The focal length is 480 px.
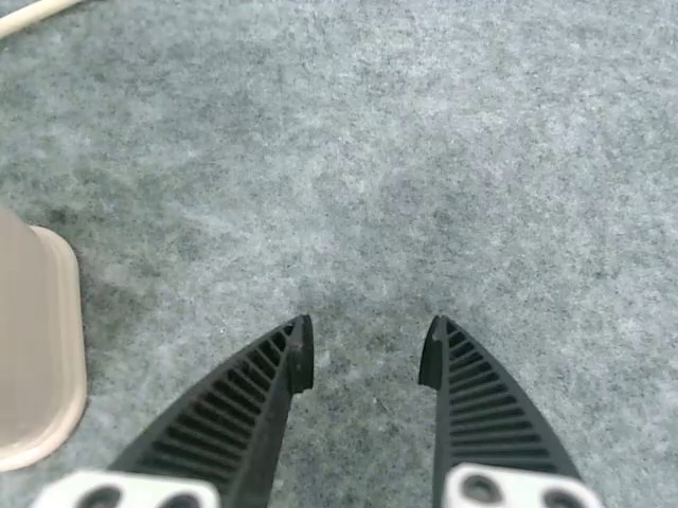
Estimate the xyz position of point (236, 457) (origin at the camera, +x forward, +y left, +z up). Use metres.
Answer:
(0.084, 0.017, -0.036)

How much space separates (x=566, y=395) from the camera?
0.517 ft

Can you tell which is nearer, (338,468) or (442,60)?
(338,468)

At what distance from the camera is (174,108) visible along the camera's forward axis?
7.14 inches

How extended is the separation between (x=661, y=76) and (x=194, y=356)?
230mm

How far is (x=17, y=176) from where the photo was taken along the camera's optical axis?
0.163 meters

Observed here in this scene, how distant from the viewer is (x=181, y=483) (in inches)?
2.85

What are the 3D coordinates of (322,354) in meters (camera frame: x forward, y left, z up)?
(0.153, 0.004, -0.033)

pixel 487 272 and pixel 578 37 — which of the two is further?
pixel 578 37

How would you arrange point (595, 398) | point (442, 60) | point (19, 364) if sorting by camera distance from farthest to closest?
point (442, 60) > point (595, 398) > point (19, 364)

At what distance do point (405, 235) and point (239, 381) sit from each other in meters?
0.090

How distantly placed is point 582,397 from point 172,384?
13.1 centimetres

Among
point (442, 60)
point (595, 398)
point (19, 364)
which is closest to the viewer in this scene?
point (19, 364)

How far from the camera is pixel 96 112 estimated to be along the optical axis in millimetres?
177

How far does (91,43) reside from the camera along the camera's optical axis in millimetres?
188

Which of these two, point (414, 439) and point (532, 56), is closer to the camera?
point (414, 439)

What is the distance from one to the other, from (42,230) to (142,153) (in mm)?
42

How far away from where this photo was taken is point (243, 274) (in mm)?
160

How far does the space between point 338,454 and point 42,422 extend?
8.2cm

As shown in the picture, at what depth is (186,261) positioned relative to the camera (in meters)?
0.159

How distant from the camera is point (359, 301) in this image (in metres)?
0.161

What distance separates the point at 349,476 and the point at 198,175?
4.39 inches

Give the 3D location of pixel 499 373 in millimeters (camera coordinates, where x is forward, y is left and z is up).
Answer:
(103, -35, -26)
